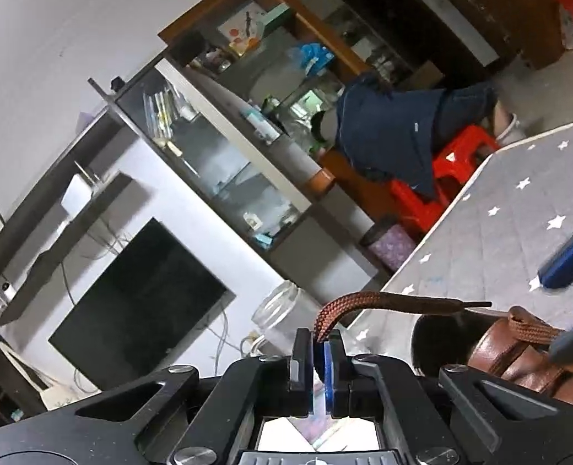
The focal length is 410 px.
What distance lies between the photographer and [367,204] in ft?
7.911

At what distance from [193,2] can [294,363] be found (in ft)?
9.127

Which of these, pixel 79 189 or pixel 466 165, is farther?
pixel 79 189

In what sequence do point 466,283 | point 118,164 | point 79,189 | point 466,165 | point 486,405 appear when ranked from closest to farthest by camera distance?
1. point 486,405
2. point 466,283
3. point 466,165
4. point 79,189
5. point 118,164

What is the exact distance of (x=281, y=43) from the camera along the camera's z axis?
2670mm

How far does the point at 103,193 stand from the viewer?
82.23 inches

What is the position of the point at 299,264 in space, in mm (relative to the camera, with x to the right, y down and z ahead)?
(73, 182, 2349)

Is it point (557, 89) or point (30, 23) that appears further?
point (557, 89)

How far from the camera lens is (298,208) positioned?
2098 millimetres

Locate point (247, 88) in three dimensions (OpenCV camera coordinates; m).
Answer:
(-0.263, -0.944, 2.583)

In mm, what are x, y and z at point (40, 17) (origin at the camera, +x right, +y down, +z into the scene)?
(-1646, -1409, 2085)

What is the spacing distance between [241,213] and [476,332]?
1872 millimetres

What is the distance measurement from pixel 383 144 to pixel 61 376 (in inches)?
91.31

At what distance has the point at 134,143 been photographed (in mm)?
2276

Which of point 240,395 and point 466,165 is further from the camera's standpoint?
point 466,165

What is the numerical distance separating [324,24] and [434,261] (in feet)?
8.059

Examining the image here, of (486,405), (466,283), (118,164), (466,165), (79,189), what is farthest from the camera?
(118,164)

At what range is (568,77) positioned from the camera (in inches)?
92.87

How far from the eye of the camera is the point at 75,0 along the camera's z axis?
214.1cm

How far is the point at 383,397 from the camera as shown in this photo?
8.8 cm

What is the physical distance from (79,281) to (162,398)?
8.216 feet

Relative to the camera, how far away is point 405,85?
358.8cm

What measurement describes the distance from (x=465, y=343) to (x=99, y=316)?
234.5 cm
